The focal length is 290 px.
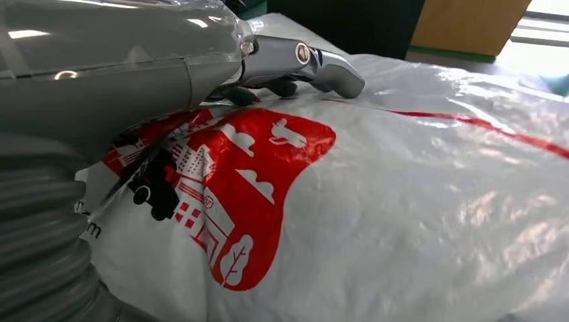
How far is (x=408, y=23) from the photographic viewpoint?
0.842 ft

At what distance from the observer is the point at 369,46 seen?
0.280 metres

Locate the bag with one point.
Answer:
[376,202]

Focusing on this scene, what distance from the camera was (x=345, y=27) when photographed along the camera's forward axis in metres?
0.273
